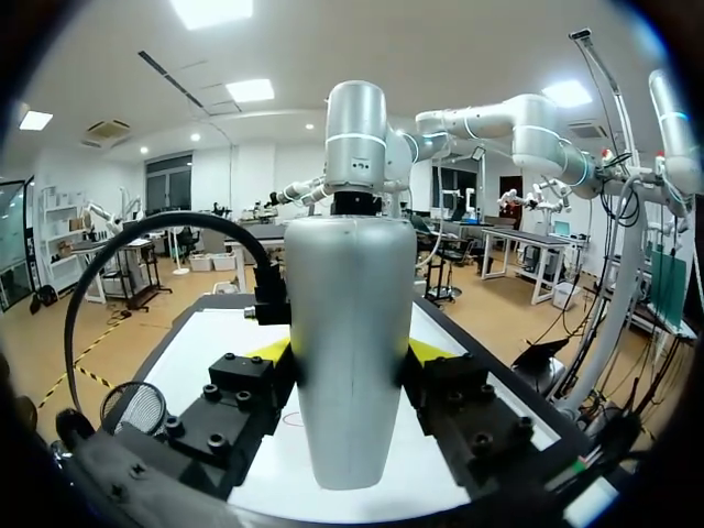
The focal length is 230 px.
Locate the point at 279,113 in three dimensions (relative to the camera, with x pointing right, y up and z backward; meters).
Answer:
(-1.171, 2.343, -3.145)

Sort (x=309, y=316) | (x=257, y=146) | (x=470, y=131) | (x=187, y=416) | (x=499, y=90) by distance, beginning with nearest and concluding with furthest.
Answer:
(x=187, y=416), (x=309, y=316), (x=470, y=131), (x=499, y=90), (x=257, y=146)

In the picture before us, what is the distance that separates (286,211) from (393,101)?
281.1cm

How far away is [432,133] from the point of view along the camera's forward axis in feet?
2.089

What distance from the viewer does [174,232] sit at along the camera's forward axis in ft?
9.975

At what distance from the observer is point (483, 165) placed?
146.96 inches

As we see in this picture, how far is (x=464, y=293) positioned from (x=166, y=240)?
19.549 feet

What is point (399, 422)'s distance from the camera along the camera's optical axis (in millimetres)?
239

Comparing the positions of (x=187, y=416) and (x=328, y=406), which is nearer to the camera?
(x=187, y=416)

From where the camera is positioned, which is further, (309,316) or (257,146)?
(257,146)

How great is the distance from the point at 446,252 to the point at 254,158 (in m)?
4.299

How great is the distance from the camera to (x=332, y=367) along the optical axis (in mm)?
85

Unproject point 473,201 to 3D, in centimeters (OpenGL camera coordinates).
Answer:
(292.2, 133.6, -493.4)

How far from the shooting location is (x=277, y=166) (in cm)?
465.0

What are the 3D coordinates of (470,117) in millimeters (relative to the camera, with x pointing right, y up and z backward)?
(320, 379, -485)

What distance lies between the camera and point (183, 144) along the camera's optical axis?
368.7cm

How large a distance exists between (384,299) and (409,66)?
2.907 metres

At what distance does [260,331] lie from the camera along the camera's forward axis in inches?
17.76

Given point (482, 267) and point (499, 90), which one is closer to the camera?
point (499, 90)

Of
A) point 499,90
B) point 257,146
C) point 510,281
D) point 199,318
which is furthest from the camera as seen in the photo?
point 257,146

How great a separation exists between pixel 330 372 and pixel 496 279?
3.736m

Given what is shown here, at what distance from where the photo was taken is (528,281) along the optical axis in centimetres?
295.5

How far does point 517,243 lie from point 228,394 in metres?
6.577
